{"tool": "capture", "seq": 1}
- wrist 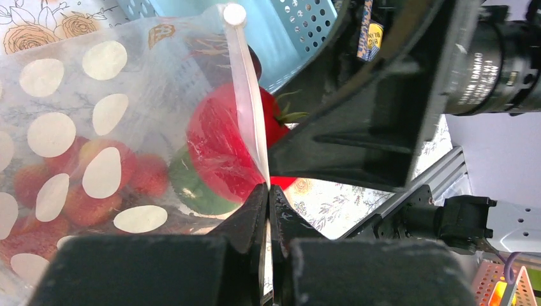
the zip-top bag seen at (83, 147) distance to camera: 234 millimetres
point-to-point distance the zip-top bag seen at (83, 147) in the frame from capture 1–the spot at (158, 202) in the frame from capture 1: 82 millimetres
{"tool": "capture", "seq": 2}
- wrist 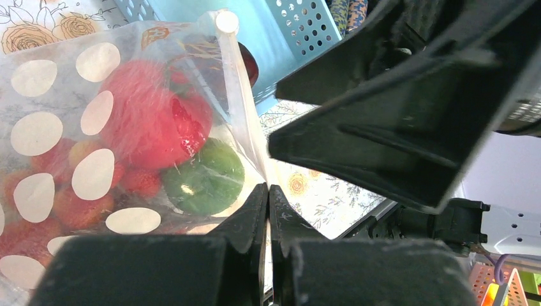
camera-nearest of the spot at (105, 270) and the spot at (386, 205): the spot at (105, 270)
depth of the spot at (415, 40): 174 millimetres
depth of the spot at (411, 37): 176 millimetres
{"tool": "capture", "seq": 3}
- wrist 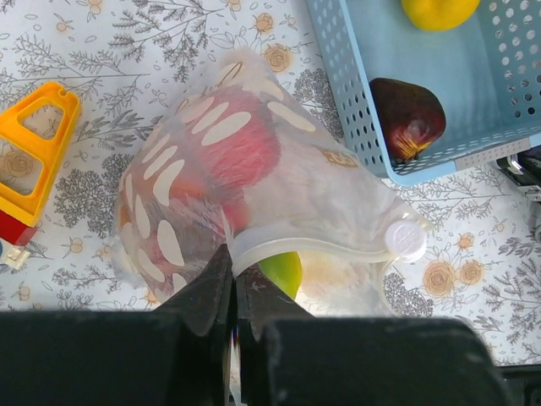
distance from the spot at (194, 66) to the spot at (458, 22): 272 millimetres
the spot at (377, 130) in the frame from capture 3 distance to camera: 321 millimetres
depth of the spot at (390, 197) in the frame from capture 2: 122 millimetres
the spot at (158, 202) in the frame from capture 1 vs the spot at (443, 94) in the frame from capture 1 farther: the spot at (158, 202) in the frame from capture 1
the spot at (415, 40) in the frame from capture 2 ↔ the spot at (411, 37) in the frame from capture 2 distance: 4 millimetres
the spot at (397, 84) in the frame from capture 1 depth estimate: 129 millimetres
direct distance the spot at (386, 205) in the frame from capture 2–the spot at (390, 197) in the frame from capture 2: 440 millimetres
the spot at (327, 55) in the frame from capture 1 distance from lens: 203 millimetres
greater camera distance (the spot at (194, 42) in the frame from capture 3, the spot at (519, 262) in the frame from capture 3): the spot at (519, 262) in the frame from capture 3
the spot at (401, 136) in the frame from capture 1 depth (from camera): 138 millimetres
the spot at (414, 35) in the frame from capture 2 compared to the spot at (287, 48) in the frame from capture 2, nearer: the spot at (414, 35) in the frame from capture 2
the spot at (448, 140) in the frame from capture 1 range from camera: 670 millimetres
